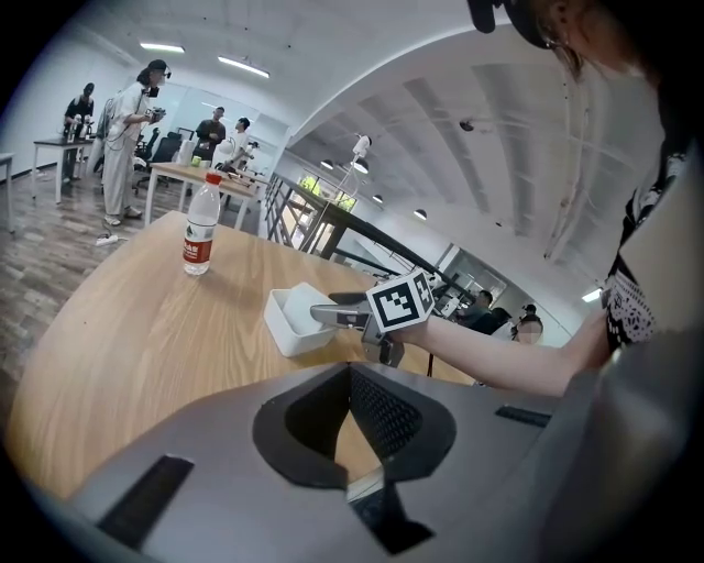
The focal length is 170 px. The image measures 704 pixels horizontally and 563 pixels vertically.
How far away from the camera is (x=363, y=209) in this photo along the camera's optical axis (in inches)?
243.25

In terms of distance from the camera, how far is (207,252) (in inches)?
11.79

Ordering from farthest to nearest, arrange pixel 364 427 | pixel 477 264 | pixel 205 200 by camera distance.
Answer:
pixel 477 264
pixel 205 200
pixel 364 427

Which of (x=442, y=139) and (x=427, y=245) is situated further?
(x=427, y=245)

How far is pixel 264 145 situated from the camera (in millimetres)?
3523

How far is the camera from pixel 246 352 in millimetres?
247

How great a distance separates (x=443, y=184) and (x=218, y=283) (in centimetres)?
562.6

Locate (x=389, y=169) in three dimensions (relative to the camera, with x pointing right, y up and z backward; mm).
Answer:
(1332, 3807, -4948)

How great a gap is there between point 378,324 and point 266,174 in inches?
215.05

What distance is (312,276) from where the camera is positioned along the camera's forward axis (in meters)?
0.624

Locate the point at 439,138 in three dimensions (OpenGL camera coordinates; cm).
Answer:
(183.7, 298.4, -255.6)

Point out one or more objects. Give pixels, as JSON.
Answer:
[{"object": "holder", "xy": [288, 319]}]

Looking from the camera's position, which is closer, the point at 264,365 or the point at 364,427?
the point at 364,427

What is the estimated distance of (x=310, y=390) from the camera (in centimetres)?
7.1

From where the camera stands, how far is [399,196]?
5.717m

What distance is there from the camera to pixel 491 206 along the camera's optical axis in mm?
3563

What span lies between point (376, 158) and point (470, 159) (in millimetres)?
2986

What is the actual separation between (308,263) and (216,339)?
1.673 feet
